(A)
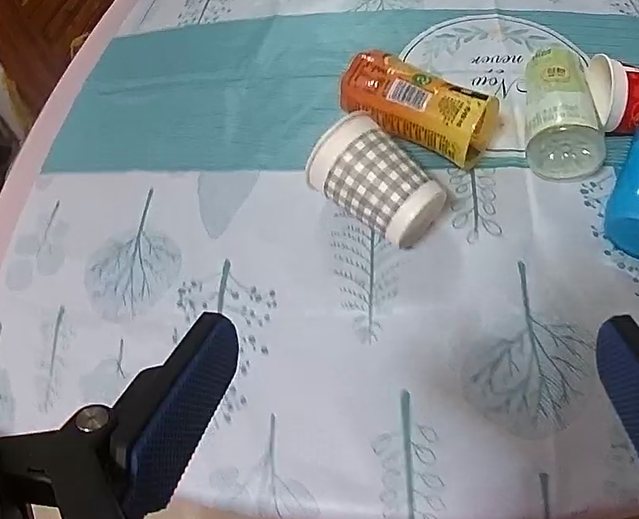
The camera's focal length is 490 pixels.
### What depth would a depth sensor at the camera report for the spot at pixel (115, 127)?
approx. 0.578 metres

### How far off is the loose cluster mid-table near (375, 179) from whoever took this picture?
approx. 0.384 metres

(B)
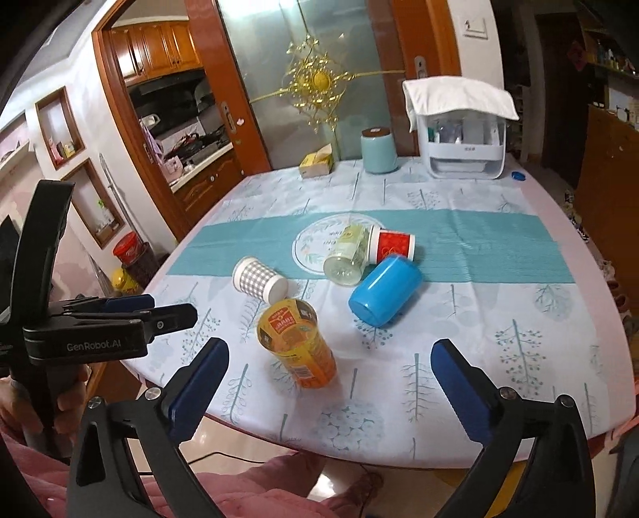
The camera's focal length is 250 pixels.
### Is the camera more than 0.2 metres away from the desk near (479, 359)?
yes

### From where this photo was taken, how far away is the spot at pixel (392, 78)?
approx. 0.753 metres

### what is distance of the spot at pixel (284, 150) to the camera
approx. 1.086 metres

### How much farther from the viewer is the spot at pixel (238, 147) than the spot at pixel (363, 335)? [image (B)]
approx. 0.696 metres

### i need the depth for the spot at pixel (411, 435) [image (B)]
approx. 0.274 metres

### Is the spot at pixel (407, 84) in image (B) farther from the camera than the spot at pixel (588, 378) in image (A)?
yes

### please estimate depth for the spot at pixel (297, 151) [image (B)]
approx. 1.090 metres

